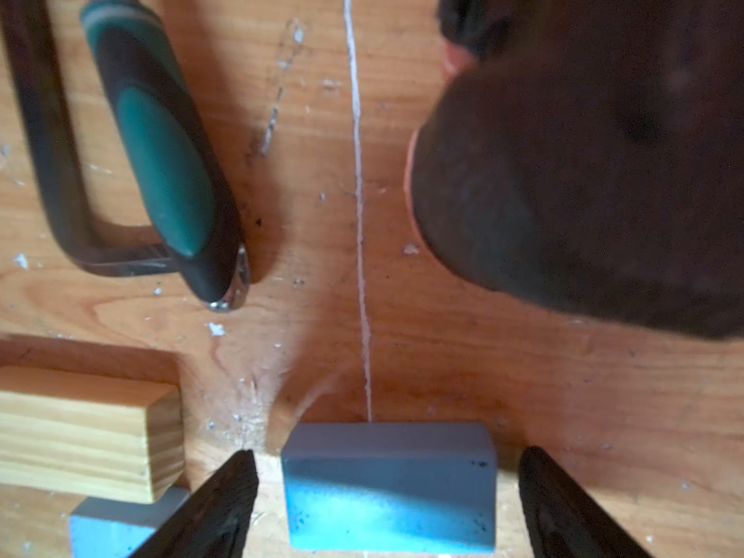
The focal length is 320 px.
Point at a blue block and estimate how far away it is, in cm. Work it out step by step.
Pixel: (386, 487)
Edges: (284, 489), (496, 489)
Size in the image = 496 - 284 = 212 px
Actual size ≈ 5.6 cm
Depth = focal length × actual size / size in the image = 320 × 5.6 / 212 = 8.5 cm
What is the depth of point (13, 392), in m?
0.092
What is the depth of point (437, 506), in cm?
8.5
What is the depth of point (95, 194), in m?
0.095
